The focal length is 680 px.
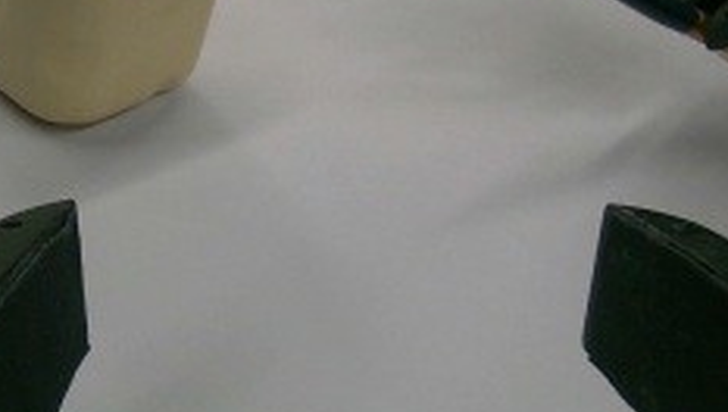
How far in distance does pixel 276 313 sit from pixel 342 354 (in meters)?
0.025

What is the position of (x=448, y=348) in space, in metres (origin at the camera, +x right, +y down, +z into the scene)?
(0.029, 0.050, 0.241)

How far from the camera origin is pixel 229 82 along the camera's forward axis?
12.01 inches

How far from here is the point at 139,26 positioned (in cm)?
22.7

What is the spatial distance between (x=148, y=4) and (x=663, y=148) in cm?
31.3

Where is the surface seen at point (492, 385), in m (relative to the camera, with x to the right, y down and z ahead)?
(0.043, 0.061, 0.236)

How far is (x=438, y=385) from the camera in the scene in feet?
0.745

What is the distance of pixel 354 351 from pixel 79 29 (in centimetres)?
13.7

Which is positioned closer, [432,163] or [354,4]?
[432,163]

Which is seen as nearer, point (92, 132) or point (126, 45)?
point (126, 45)

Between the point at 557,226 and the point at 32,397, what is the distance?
275 mm

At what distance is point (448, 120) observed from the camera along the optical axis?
1.157ft

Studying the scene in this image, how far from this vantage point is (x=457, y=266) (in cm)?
27.4

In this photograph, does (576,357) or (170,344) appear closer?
(170,344)

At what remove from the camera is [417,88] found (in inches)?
14.31

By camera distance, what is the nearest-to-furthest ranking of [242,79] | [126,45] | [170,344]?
[170,344] → [126,45] → [242,79]

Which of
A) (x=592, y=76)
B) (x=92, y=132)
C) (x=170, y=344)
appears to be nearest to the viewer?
(x=170, y=344)

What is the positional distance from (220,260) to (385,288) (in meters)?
0.062

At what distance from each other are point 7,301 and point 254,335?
14.3cm

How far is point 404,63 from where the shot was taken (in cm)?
37.9

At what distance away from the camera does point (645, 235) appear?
9.5cm

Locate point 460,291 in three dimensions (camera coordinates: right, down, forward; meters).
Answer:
(0.036, 0.033, 0.265)

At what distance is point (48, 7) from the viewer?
20.3 centimetres
